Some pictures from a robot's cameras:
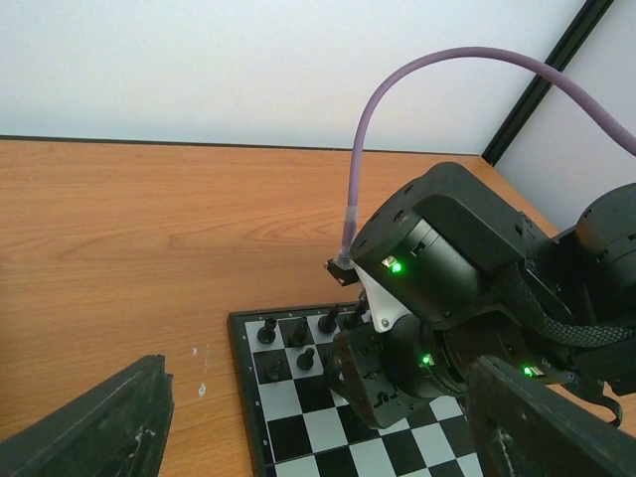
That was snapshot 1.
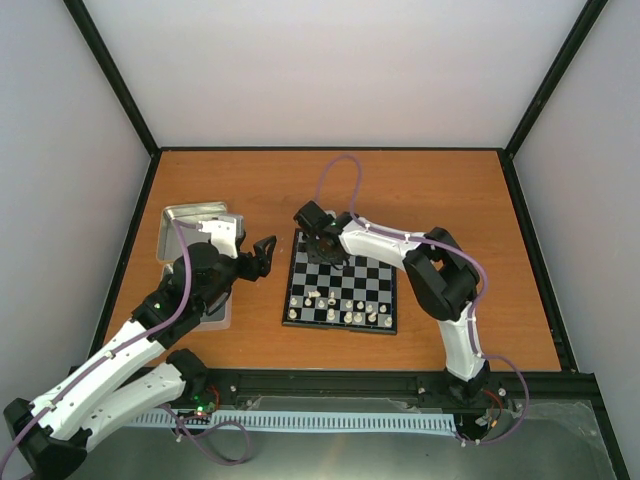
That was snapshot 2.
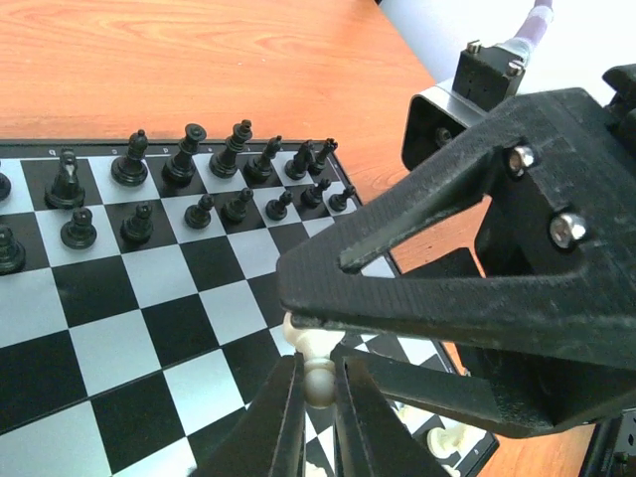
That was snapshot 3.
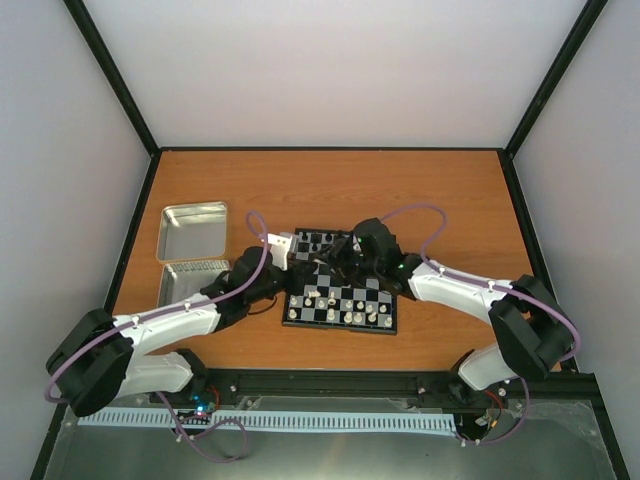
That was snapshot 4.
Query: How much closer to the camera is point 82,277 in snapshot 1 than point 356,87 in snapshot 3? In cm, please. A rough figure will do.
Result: 10
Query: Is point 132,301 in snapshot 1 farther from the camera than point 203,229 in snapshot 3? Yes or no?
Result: yes
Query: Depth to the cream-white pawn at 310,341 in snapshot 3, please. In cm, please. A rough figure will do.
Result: 9
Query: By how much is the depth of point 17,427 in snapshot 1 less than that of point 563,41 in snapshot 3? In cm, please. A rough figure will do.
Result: 29
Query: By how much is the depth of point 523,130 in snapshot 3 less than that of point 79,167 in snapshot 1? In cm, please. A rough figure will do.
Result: 40
